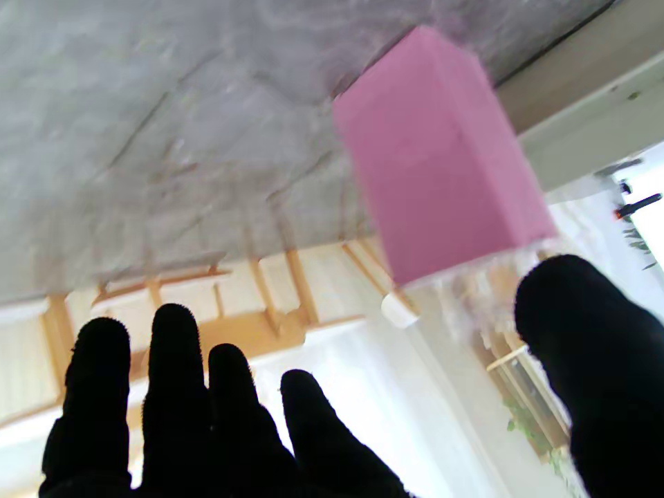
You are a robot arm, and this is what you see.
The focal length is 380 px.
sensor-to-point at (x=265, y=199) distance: 300 millimetres
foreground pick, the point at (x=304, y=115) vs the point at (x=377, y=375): The point at (x=304, y=115)
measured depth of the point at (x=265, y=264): 476 millimetres
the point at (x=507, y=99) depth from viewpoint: 233 millimetres
